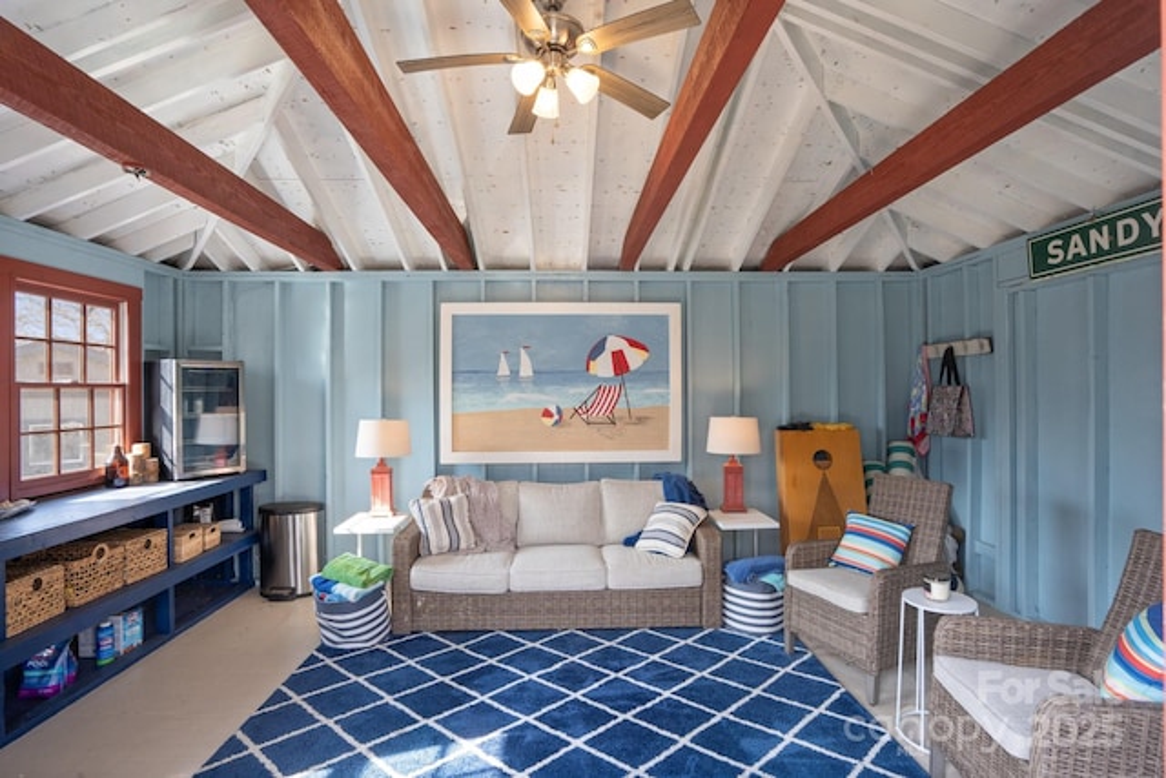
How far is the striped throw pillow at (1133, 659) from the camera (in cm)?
201.0
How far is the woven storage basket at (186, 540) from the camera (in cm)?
412.3
